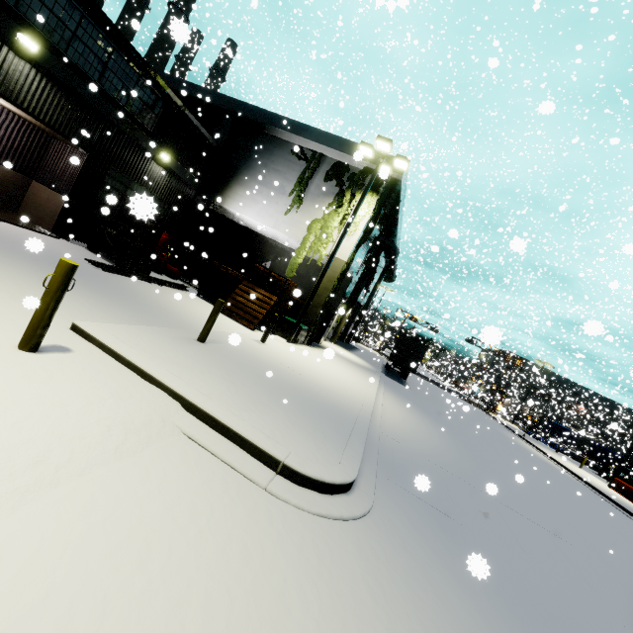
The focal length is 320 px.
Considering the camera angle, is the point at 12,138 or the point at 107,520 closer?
the point at 107,520

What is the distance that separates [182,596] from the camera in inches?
93.0

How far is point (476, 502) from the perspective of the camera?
7.48 metres

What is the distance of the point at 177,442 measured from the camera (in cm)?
409

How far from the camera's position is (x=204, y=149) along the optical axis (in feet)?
56.5

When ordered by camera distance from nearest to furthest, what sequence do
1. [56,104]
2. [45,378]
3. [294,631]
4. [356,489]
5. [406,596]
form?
[294,631] → [406,596] → [45,378] → [356,489] → [56,104]

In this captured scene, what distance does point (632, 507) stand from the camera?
19.8 m

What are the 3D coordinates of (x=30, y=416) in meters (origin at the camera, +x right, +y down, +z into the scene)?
(-2.82, 0.99, 3.11)

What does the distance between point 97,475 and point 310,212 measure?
16.6 m

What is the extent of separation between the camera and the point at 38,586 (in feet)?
6.57

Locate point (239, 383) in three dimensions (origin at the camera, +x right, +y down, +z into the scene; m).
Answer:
(-1.57, 1.37, 6.50)

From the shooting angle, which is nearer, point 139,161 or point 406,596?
point 406,596

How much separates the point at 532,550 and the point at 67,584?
317 inches

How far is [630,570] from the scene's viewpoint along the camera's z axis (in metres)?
8.42

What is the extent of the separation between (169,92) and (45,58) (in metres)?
4.74

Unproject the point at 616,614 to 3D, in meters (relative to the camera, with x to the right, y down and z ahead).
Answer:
(5.29, 5.26, 5.58)

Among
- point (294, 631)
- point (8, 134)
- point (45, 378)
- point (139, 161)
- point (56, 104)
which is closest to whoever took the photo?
point (294, 631)

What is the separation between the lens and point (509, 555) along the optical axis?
225 inches

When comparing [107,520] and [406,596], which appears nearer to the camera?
[107,520]

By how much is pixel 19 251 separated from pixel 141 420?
759cm

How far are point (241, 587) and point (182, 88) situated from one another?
24183mm

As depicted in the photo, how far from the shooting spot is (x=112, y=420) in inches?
145

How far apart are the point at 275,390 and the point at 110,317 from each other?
3.93m
